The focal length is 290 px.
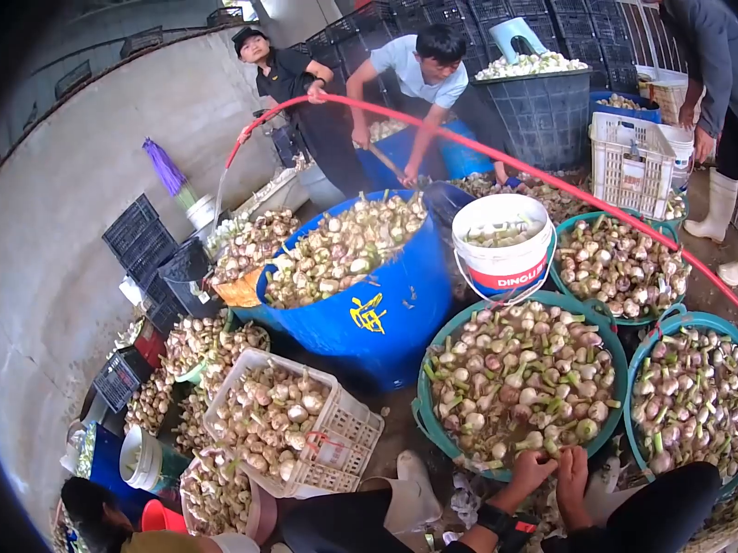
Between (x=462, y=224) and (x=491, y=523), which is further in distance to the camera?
(x=462, y=224)

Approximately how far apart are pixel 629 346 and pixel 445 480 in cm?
73.2

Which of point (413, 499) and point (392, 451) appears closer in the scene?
point (413, 499)

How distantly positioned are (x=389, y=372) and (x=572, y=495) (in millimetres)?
641

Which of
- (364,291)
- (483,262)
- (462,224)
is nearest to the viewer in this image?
(364,291)

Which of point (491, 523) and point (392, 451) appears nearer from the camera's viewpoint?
point (491, 523)

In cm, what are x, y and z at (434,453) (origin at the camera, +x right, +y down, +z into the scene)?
(17.1, 49.3, 66.7)

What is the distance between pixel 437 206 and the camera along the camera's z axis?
1.35m

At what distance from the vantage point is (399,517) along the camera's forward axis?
0.39 metres

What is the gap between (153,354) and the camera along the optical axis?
146.0cm

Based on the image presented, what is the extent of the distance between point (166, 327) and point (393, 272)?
1.80 metres

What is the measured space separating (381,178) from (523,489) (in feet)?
4.47

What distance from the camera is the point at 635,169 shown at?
618 millimetres

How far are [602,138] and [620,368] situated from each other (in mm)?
1200

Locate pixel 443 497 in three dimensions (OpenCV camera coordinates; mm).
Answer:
(177, 572, 555)

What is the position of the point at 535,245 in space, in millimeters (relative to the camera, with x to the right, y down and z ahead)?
(457, -93, 690)

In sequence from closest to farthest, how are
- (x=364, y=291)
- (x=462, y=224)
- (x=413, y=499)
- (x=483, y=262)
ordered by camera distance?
(x=413, y=499) < (x=364, y=291) < (x=483, y=262) < (x=462, y=224)

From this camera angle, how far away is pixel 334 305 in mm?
674

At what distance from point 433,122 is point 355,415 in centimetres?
121.3

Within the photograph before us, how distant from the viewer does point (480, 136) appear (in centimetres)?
156.3

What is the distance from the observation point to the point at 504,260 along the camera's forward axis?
0.71m

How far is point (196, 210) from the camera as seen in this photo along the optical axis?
1.77m

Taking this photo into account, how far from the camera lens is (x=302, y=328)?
73.9cm
